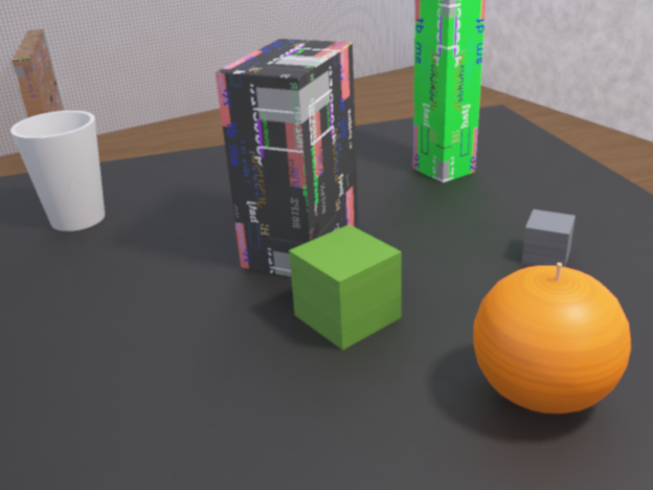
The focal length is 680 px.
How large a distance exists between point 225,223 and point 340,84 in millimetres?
174

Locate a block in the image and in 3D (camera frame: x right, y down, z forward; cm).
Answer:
(346, 285), at (1.3, 2.5, 42.0)

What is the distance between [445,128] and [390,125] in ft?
0.60

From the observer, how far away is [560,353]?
13.32 inches

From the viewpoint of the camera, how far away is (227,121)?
1.558 feet

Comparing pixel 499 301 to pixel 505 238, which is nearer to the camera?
pixel 499 301

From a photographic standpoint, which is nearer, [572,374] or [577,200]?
[572,374]

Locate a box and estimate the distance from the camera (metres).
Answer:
[289,147], 0.465 metres

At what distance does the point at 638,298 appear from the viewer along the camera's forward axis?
0.47 metres

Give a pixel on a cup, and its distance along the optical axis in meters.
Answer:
(63, 166), 0.572 meters

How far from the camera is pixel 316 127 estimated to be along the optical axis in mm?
476

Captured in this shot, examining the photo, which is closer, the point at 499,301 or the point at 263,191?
the point at 499,301

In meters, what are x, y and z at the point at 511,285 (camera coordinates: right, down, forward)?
(0.101, 0.022, 0.368)

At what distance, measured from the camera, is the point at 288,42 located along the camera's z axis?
20.59 inches

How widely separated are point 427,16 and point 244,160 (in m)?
0.24

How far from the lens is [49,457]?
14.67 inches

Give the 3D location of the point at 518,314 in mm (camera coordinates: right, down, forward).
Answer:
(100, 36, 351)

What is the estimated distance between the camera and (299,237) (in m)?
0.50

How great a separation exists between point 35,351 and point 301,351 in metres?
0.18

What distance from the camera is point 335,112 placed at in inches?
19.84
